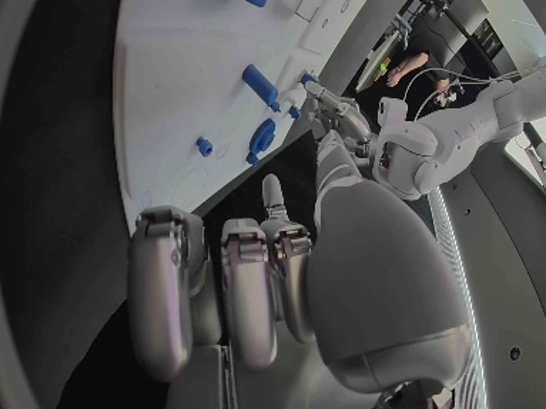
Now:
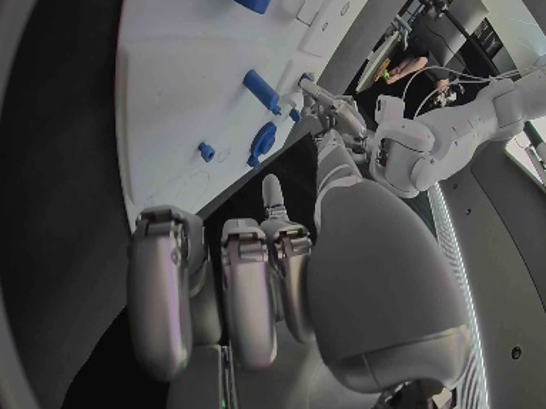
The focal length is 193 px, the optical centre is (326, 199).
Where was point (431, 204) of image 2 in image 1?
[430, 204]
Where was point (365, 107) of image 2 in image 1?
[367, 109]
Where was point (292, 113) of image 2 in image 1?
[292, 110]
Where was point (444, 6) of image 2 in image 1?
[444, 6]
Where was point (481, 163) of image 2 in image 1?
[480, 163]
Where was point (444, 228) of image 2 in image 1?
[443, 227]
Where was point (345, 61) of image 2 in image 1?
[345, 60]
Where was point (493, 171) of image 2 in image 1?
[493, 172]
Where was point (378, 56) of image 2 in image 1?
[378, 55]
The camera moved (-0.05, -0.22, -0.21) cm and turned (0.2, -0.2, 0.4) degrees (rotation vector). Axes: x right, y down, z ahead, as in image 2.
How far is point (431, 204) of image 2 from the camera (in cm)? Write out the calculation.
In image 1: (430, 204)
Lens distortion: too large to triangulate
Depth ≈ 251.7 cm
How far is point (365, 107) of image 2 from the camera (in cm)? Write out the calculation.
In image 1: (367, 109)
Lens distortion: too large to triangulate
Depth ≈ 277.5 cm
